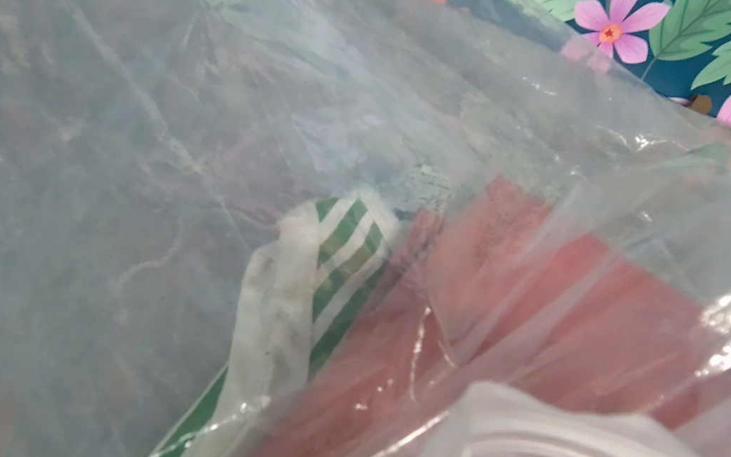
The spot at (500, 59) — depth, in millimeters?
333 millimeters
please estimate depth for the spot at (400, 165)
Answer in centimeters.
24.5 centimeters
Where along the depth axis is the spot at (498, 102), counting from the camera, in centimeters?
30.5 centimeters
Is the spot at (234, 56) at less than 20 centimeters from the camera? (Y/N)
N
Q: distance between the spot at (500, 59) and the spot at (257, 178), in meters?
0.196 meters
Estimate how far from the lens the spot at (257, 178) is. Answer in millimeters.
217 millimeters
